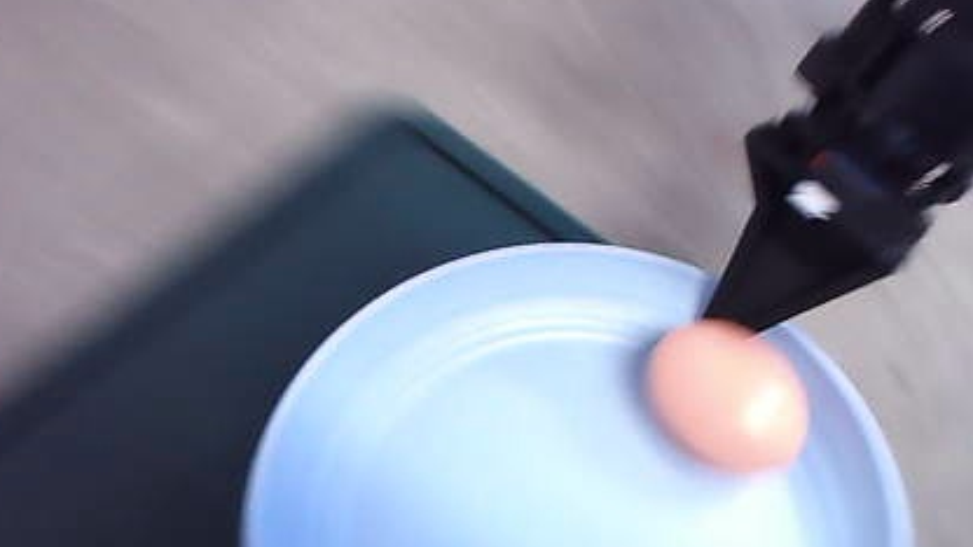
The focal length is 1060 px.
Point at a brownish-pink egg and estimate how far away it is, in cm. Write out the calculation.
Location: (728, 396)
Endpoints: (658, 346), (801, 448)
Size in pixels = √((801 − 658)² + (448 − 346)²) = 176 px
Physical size ≈ 5.8 cm
Distance from the camera = focal length × physical size / size in pixels = 1060 × 5.8 / 176 = 34.9 cm
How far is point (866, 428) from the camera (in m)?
0.363
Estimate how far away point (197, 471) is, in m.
0.386
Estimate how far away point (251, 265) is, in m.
0.438
